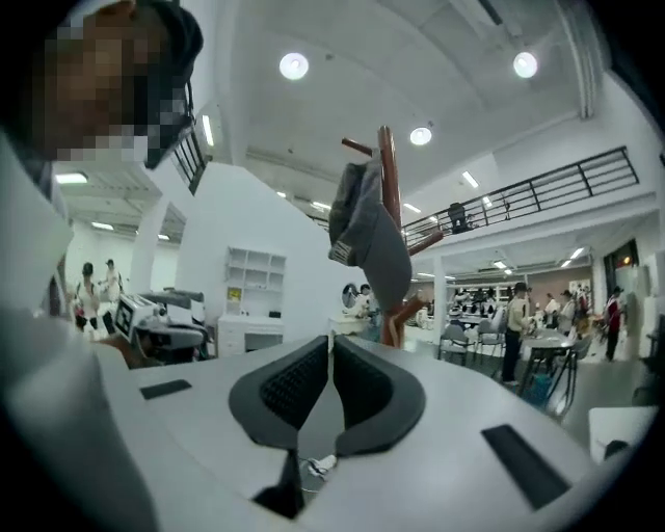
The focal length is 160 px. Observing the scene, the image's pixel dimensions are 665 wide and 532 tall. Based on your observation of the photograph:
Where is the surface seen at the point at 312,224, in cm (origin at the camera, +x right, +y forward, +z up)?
(-41.8, 309.5, 75.5)

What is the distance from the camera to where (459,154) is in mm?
2783

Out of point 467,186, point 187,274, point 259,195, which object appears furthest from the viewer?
point 467,186

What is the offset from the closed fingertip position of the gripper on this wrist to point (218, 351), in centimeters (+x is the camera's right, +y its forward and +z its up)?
(-159.2, 163.5, -119.7)

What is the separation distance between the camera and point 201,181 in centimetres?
220.6

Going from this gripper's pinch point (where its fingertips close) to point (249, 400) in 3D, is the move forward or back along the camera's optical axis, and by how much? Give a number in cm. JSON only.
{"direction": "back", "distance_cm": 6.1}

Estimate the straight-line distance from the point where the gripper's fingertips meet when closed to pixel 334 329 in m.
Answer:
3.038

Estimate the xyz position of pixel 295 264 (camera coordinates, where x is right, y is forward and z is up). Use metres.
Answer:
(-0.674, 2.783, -0.035)

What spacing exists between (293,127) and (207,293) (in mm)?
4180

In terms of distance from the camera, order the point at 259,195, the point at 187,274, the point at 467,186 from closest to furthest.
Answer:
the point at 187,274 → the point at 259,195 → the point at 467,186

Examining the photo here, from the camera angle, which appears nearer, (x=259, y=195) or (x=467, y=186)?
(x=259, y=195)

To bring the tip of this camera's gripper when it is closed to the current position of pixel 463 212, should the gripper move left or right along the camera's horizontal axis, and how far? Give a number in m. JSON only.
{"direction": "right", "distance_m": 3.214}

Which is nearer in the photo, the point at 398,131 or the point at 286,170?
the point at 398,131

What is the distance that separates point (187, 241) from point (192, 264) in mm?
407

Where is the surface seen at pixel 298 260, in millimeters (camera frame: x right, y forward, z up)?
(-624, 2817, 40)

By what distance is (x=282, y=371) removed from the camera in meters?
0.065

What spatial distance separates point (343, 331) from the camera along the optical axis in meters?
2.789

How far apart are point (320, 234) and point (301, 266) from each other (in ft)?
2.571

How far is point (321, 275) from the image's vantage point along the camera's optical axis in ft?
9.755

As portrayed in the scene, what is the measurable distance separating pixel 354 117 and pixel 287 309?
429.9 cm

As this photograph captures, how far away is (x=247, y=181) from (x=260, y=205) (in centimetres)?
57.1

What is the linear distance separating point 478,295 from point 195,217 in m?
5.864

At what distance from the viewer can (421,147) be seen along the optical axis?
3.039m

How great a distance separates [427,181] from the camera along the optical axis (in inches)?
155.47

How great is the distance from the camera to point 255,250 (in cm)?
245.7

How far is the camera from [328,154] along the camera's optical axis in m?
3.953

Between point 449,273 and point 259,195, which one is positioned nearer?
point 259,195
